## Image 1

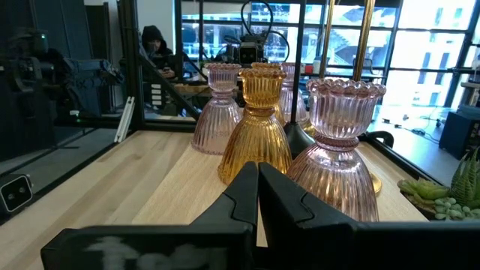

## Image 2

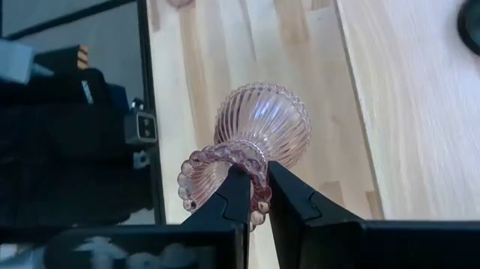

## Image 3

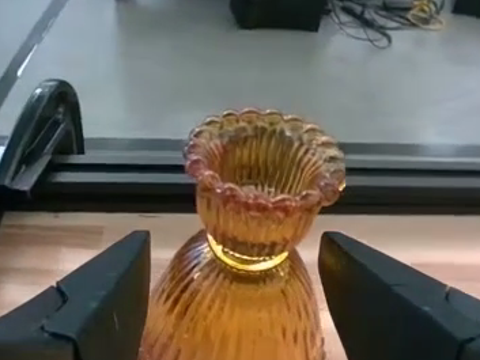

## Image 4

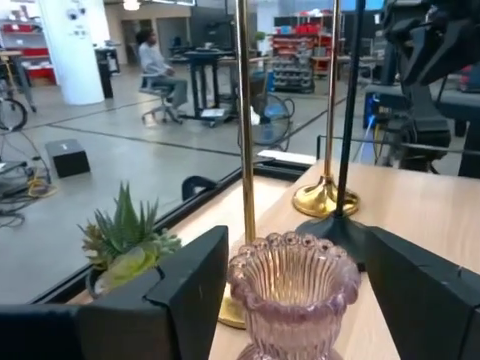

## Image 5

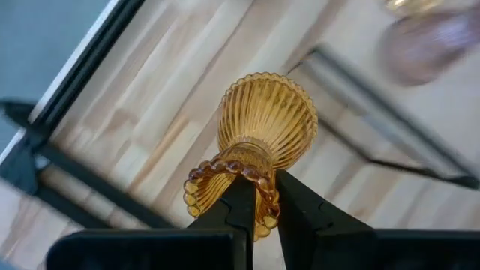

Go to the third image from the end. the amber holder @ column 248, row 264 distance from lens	11 centimetres
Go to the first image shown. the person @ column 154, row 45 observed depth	262 centimetres
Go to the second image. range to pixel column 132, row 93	142 centimetres
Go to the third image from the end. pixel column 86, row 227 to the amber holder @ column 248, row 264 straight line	11 centimetres
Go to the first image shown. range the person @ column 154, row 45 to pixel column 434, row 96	475 centimetres
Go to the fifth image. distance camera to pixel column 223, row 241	4 centimetres
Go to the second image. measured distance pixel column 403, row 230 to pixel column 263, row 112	10 centimetres
